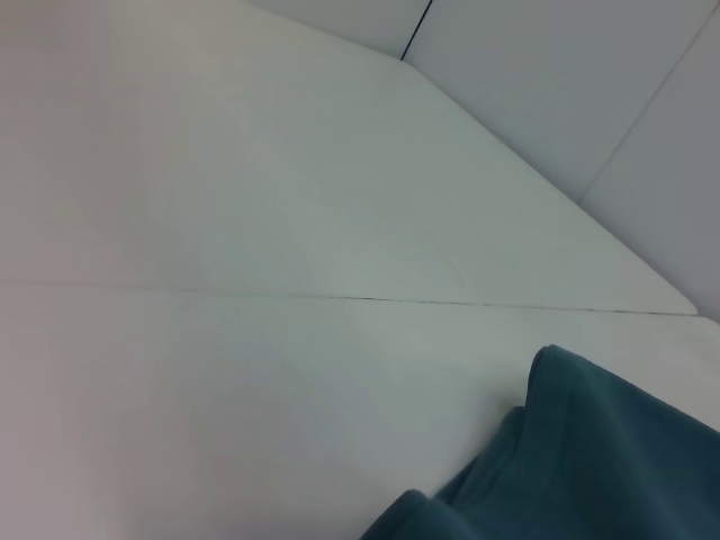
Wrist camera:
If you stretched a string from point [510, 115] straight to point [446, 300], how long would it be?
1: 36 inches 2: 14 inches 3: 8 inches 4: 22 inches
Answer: 4: 22 inches
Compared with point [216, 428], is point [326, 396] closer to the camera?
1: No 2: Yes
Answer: 1: No
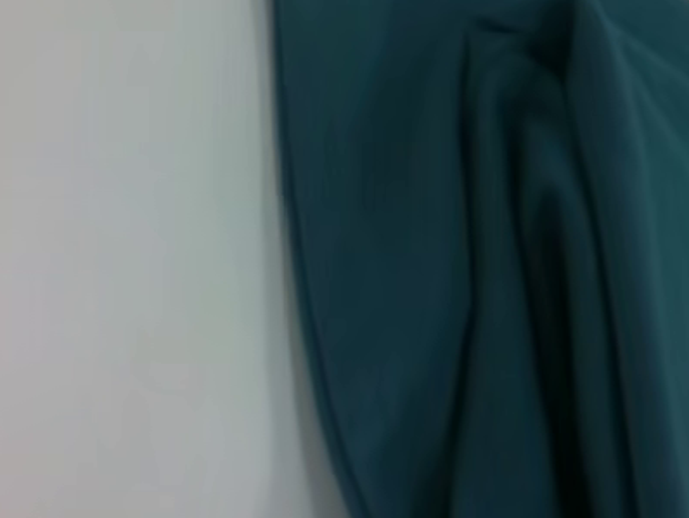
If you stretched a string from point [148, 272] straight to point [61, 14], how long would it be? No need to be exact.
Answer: 2 inches
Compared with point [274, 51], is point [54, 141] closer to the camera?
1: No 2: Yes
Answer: 2: Yes
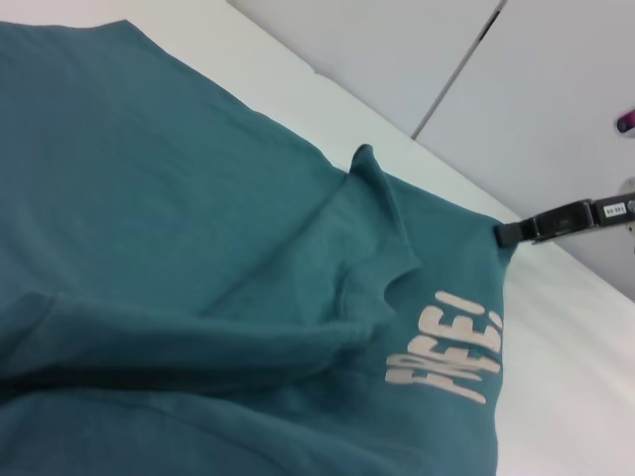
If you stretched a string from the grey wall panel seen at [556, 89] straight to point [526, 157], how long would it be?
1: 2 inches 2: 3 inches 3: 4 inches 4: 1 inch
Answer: 3: 4 inches
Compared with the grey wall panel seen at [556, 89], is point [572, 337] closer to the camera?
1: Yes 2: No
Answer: 1: Yes
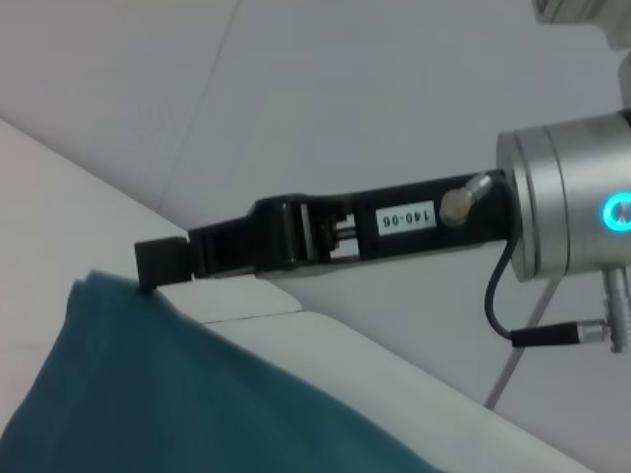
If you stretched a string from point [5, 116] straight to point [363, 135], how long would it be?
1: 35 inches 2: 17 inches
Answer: 2: 17 inches
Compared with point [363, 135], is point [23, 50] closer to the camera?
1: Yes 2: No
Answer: 2: No
